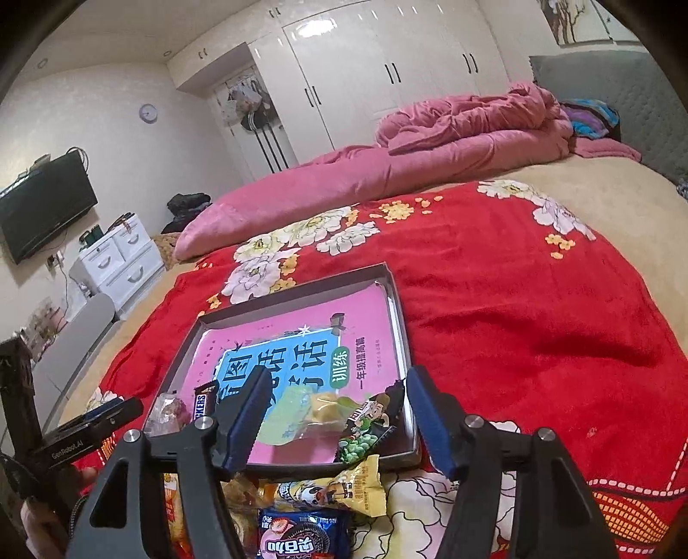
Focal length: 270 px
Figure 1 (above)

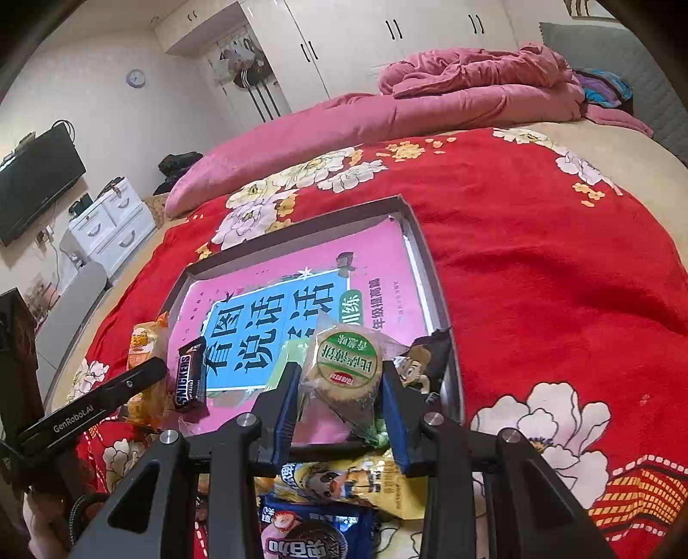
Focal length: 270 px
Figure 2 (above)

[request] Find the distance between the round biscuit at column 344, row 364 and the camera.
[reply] 4.1 inches
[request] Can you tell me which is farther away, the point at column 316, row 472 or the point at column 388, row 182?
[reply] The point at column 388, row 182
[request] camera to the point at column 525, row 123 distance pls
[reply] 18.1 inches
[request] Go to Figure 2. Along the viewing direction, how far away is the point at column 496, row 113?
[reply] 17.6 inches
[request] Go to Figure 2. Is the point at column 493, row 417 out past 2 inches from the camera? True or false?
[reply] True
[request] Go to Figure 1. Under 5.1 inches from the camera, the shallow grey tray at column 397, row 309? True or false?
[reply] False
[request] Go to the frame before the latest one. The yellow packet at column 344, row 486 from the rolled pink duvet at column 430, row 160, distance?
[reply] 26.6 inches
